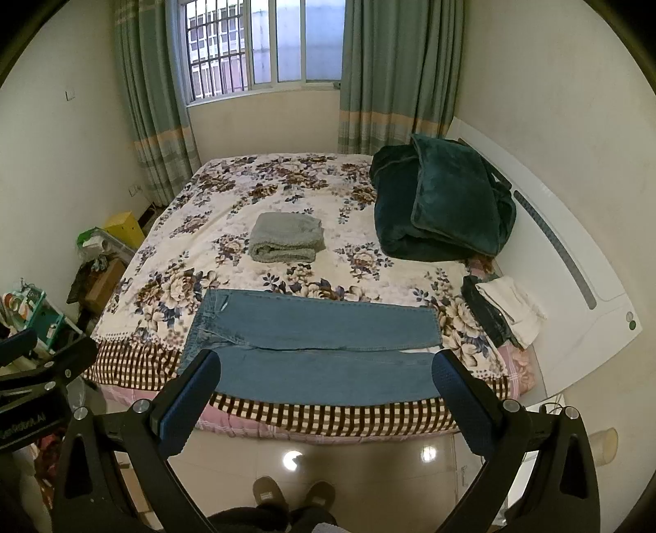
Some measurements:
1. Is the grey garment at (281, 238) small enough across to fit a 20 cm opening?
No.
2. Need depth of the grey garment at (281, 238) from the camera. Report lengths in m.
Looks like 0.995 m.
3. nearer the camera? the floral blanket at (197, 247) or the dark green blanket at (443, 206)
It looks like the dark green blanket is nearer.
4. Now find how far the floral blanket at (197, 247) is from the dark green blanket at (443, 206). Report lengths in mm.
Approximately 1088 mm.
